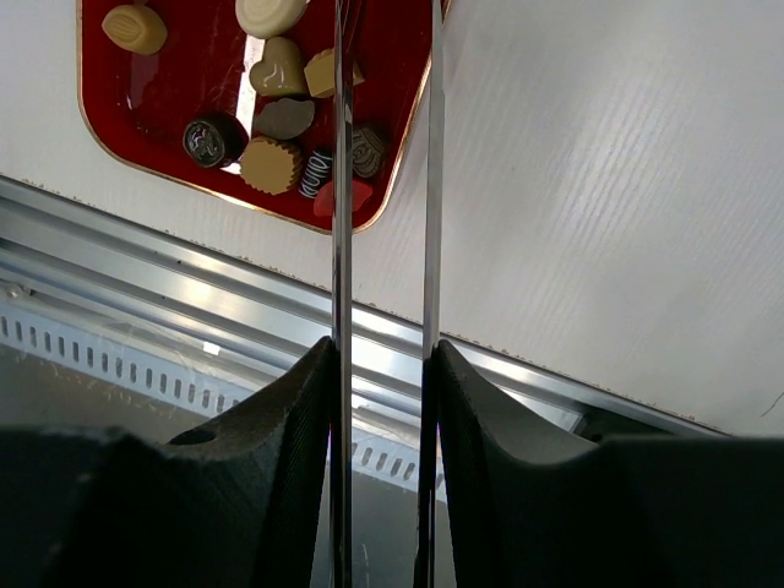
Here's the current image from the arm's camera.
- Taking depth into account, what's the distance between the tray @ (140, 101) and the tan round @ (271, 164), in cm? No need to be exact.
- 9cm
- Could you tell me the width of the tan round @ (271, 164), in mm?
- 29mm
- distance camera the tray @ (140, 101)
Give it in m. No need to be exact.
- 0.26m
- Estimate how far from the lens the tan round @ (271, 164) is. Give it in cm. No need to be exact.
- 24cm
